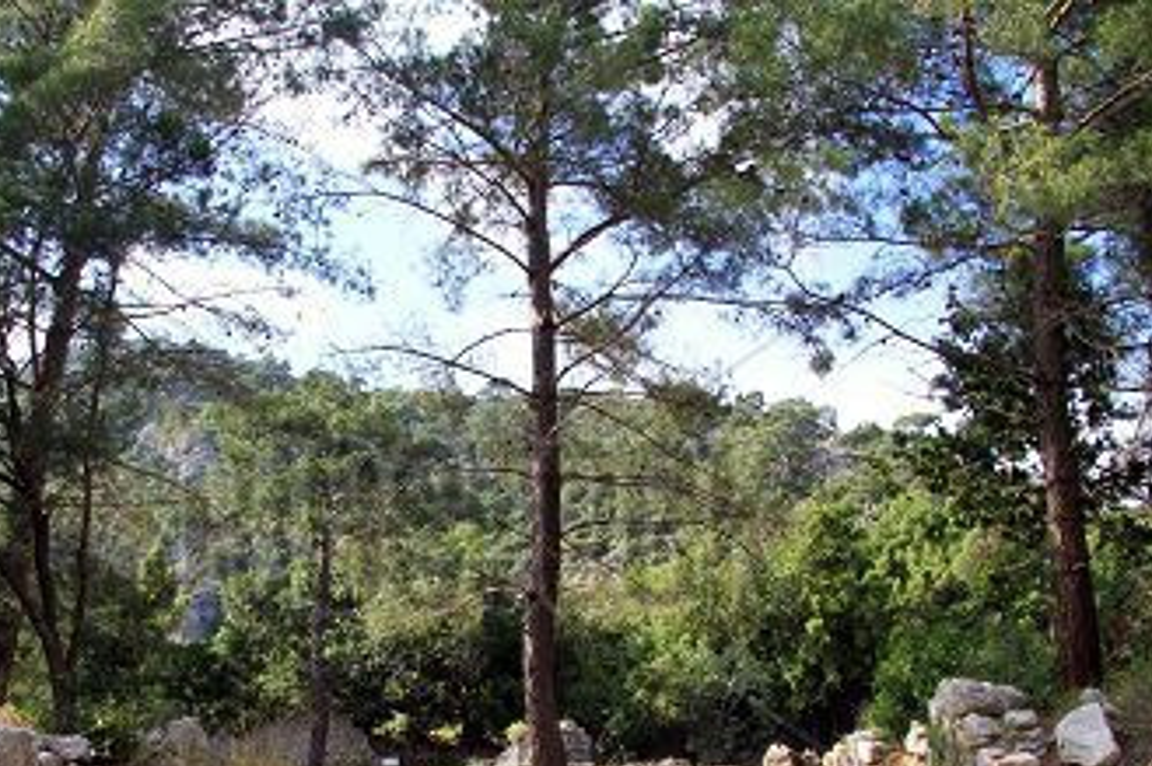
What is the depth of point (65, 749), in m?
8.57
